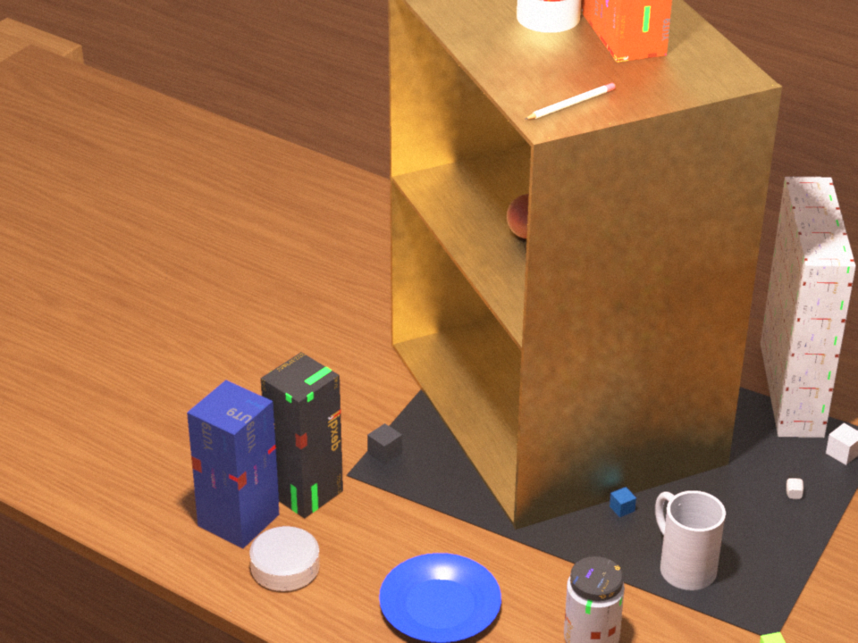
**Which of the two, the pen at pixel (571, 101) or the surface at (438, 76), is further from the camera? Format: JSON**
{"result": "surface at (438, 76)"}

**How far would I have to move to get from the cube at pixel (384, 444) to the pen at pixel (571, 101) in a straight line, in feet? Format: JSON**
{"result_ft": 1.9}

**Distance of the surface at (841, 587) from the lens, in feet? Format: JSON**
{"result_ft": 7.5}

